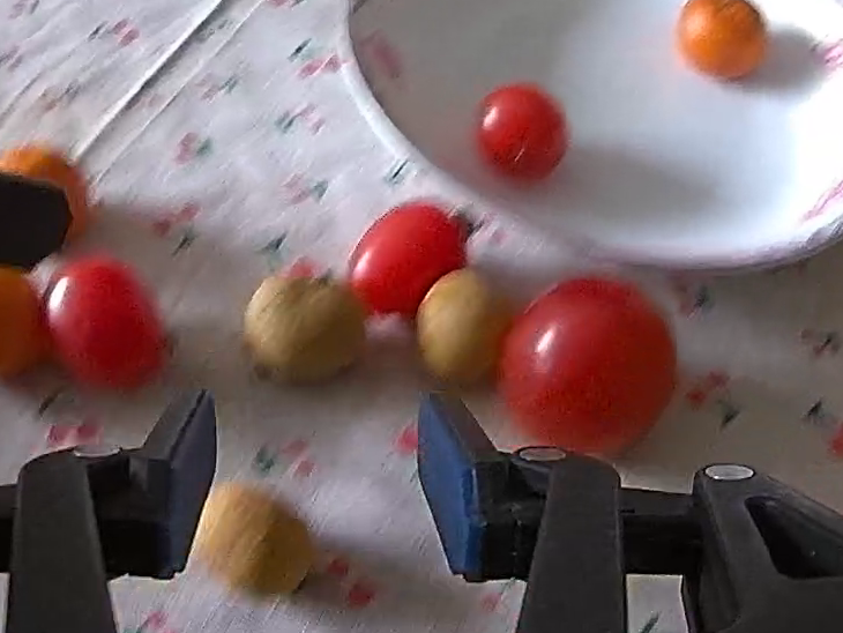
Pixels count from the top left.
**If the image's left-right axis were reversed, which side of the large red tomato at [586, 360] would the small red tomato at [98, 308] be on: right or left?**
right

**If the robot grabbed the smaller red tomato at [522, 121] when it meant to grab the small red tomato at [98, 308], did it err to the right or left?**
right

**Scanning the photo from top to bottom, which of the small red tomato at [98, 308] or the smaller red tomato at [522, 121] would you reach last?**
the small red tomato

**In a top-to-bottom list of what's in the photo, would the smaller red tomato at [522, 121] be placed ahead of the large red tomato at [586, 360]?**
yes

